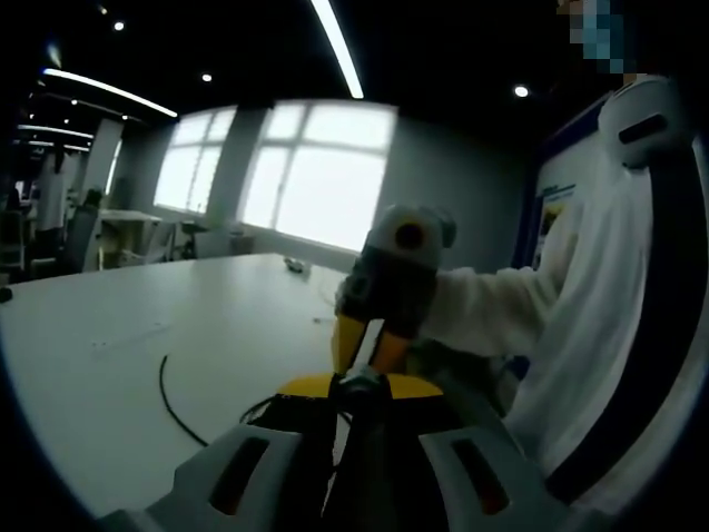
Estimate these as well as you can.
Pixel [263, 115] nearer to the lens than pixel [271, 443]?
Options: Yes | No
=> No
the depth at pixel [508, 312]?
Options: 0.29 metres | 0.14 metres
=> 0.29 metres
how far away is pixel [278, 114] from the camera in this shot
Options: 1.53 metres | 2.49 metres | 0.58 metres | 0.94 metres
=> 2.49 metres
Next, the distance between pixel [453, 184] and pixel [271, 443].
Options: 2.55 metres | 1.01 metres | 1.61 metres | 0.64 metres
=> 2.55 metres
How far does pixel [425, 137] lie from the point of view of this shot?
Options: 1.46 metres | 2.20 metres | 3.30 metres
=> 2.20 metres
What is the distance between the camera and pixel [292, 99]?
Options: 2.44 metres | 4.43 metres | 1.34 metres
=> 2.44 metres
